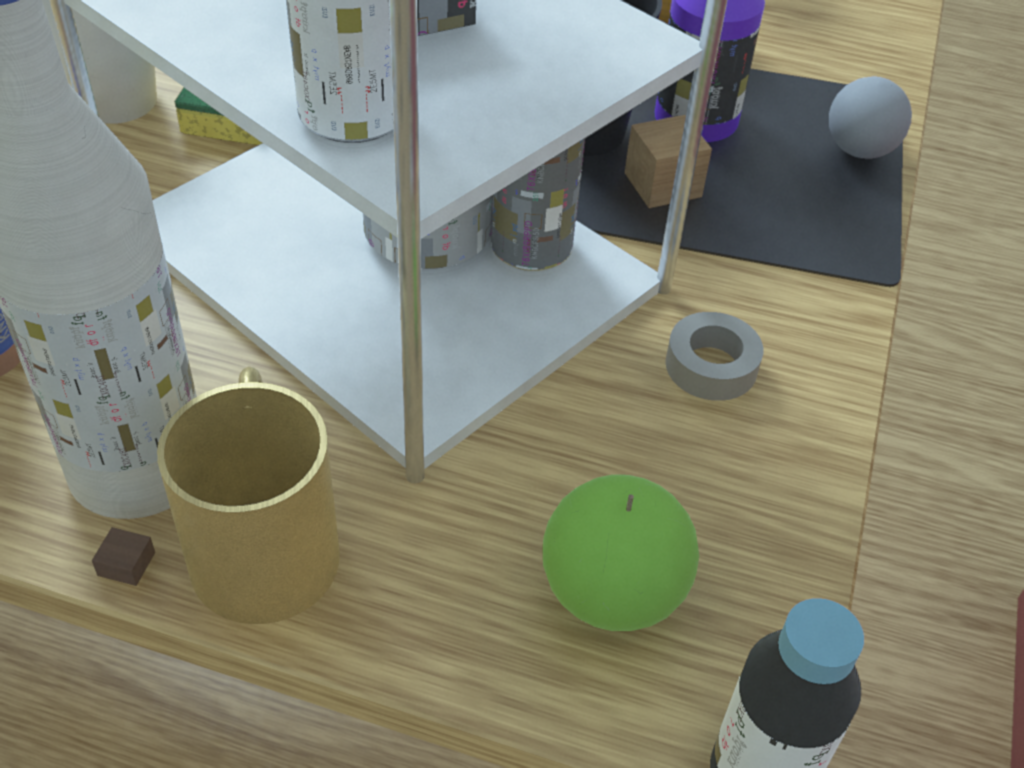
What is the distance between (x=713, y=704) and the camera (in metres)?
0.572

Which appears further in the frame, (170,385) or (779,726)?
(170,385)

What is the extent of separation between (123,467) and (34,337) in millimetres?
93

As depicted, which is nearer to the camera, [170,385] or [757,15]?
[170,385]

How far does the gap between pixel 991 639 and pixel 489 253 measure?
1116 mm

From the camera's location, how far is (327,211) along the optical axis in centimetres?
78.9

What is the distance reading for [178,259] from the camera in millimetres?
751

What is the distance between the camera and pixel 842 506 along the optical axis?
0.656m

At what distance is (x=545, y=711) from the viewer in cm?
56.6

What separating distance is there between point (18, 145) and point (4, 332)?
0.768ft

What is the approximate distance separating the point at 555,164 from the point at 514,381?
12.8 centimetres

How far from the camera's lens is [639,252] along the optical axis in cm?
79.0

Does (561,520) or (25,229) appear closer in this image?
(25,229)

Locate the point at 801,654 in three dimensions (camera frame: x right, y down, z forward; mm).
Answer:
(109, 102, 453)

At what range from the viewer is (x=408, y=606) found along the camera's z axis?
0.601 m

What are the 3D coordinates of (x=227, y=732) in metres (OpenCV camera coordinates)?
(-0.343, 0.420, 1.441)

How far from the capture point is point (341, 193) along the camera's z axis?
0.552 metres
